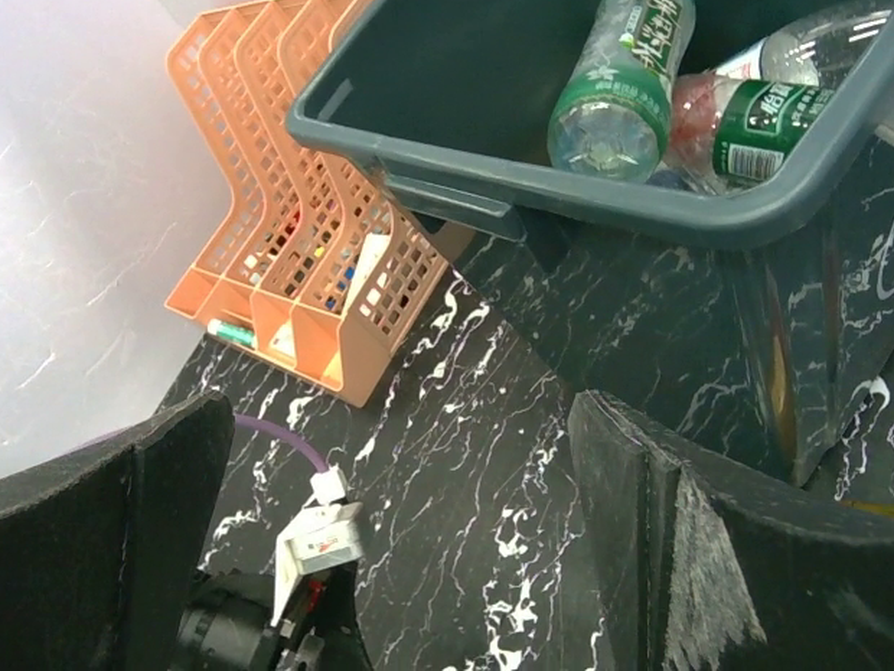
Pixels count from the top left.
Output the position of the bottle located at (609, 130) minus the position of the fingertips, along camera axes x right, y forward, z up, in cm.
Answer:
[10.2, 18.1, 12.3]
